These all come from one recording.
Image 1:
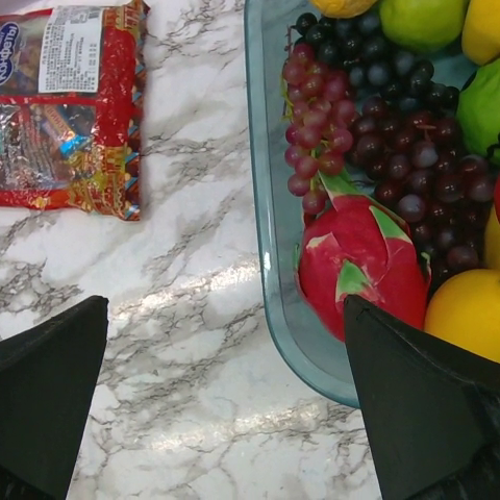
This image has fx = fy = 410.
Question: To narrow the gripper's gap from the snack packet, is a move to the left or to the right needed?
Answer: left

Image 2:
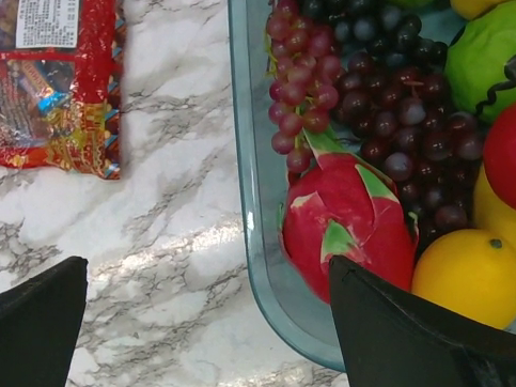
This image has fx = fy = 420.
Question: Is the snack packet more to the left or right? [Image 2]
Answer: left

